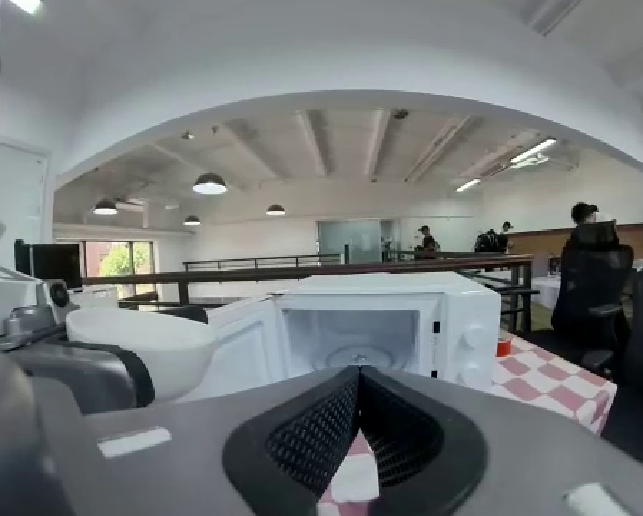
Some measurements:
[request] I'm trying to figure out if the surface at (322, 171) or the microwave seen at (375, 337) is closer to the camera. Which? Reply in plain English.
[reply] Comparing the surface at (322, 171) and the microwave seen at (375, 337), the smaller distance from the camera belongs to the microwave seen at (375, 337).
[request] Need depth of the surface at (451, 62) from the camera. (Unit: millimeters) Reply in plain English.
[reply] From the lens, the surface at (451, 62) is about 1110 millimeters away.
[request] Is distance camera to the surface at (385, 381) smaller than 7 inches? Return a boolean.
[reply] true
